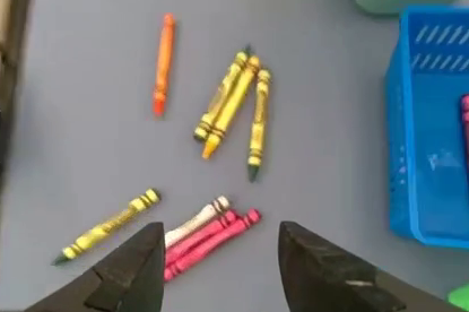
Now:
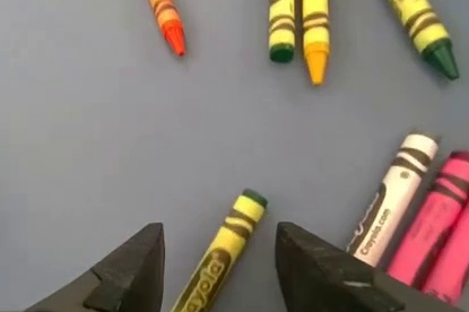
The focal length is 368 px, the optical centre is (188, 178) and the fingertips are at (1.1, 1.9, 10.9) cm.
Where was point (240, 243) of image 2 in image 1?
[142, 207]
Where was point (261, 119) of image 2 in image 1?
[176, 162]
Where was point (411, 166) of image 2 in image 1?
[215, 207]
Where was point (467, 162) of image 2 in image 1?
[233, 214]
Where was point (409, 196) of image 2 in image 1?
[208, 217]
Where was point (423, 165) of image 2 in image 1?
[219, 208]
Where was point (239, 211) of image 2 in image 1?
[147, 195]
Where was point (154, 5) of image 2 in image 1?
[156, 86]
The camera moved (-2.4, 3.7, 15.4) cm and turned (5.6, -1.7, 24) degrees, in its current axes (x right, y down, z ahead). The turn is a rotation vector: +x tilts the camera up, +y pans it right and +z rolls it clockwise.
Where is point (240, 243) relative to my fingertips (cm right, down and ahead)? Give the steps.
In image 1: (142, 207)
Lens distortion: small
Corrected for the turn = (142, 207) rotated by (-5.6, 1.7, -24) degrees = (176, 257)
Parallax in x = 176 - 240 = -64 px
Pixels from centre = 176 - 188 = -12 px
Depth = (focal length * move right - pixels from centre * move ahead) / parallax = (368 * (-2.4) - (-12) * 15.4) / (-64) = (-883.2 - (-184.8)) / (-64) = -698.4 / (-64) = 10.9 cm
Right of the camera = (x - centre x) * depth / focal length = (240 - 188) * 10.9 / 368 = 1.5 cm
Down from the camera = (y - centre y) * depth / focal length = (243 - 178) * 10.9 / 368 = 1.9 cm
From the fingertips = (right, down, depth) - fingertips = (1.5, 1.9, 10.9) - (1.1, 1.9, 10.9) = (0.4, 0.0, 0.0) cm
Between the fingers? yes
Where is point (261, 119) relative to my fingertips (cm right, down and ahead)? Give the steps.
In image 1: (176, 162)
Lens distortion: small
Corrected for the turn = (176, 162) rotated by (-5.6, 1.7, -24) degrees = (189, 201)
Parallax in y = 201 - 119 = 82 px
Pixels from centre = 201 - 178 = 23 px
Depth = (focal length * move down - pixels from centre * move ahead) / parallax = (368 * 3.7 - 23 * 15.4) / 82 = (1361.6 - 354.2) / 82 = 1007.4 / 82 = 12.3 cm
Right of the camera = (x - centre x) * depth / focal length = (261 - 188) * 12.3 / 368 = 2.4 cm
Down from the camera = (y - centre y) * depth / focal length = (119 - 178) * 12.3 / 368 = -2.0 cm
From the fingertips = (right, down, depth) - fingertips = (2.4, -2.0, 12.3) - (1.1, 1.9, 10.9) = (1.3, -3.9, 1.4) cm
Between the fingers? no
